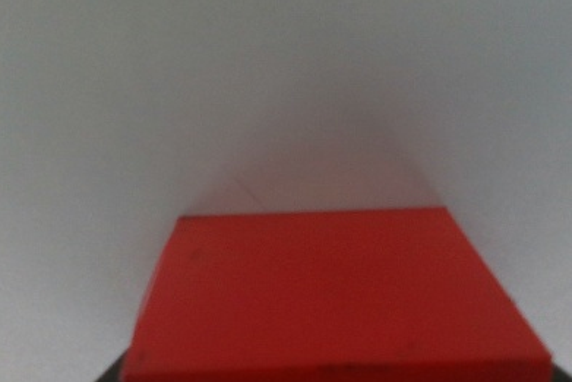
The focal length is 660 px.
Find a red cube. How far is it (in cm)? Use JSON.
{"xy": [335, 332], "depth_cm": 8.3}
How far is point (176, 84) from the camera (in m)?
0.108
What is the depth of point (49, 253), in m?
0.117
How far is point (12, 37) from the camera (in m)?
0.104
